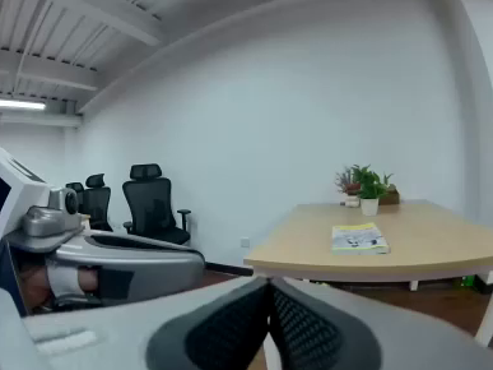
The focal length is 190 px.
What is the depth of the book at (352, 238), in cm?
68.8
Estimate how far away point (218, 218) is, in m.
1.887
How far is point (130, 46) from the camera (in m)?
2.104
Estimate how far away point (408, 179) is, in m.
1.287
